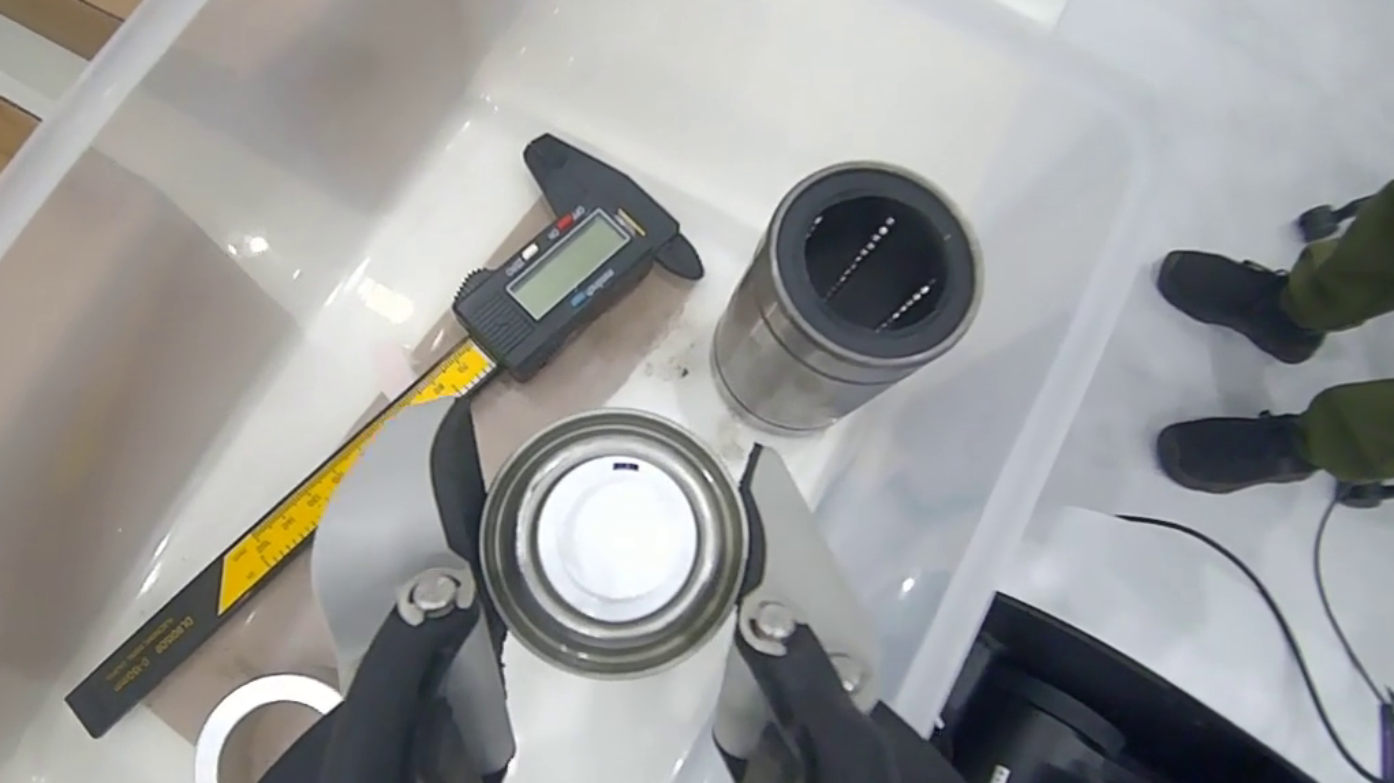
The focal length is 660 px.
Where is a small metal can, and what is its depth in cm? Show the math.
Location: (615, 523)
Opposite edges: (479, 543), (746, 543)
Apparent size = 746 - 479 = 267 px
Actual size ≈ 4.4 cm
Depth = focal length · actual size / apparent size = 660 · 4.4 / 267 = 10.9 cm
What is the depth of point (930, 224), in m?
0.151
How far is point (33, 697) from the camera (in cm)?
18.3
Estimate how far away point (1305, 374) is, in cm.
99.8
